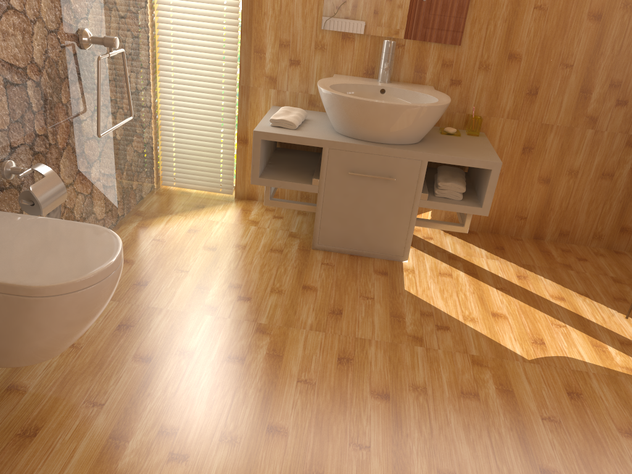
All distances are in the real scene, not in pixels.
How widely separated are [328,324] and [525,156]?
151 centimetres

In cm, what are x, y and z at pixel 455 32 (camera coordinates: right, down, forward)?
(68, -100, 269)

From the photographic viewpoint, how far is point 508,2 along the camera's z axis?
261 cm

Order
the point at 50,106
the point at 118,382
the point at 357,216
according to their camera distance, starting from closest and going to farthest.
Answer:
the point at 118,382 → the point at 50,106 → the point at 357,216

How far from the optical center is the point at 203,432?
5.41ft

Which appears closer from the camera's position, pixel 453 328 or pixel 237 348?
pixel 237 348

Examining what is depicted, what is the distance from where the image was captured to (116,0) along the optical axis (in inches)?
93.5

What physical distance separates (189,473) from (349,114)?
1605 millimetres

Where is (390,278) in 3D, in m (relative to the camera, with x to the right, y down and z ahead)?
(0.35, 0.19, 2.57)

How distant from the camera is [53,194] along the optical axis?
1.81 meters

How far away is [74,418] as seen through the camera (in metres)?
1.64

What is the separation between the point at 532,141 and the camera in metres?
2.88

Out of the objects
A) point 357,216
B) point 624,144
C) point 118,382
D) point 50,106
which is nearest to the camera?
point 118,382

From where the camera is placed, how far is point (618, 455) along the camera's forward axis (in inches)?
68.1

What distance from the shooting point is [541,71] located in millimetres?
2729

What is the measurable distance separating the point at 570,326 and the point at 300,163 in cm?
149

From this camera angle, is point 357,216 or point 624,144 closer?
point 357,216

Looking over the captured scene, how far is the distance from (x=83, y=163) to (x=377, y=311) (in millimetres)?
1381

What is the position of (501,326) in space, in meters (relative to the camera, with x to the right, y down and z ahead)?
(0.78, 0.38, 2.31)

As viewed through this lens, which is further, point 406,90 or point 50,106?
point 406,90

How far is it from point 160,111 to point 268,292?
53.4 inches

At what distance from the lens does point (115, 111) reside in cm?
252

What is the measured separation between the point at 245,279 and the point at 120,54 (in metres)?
1.17
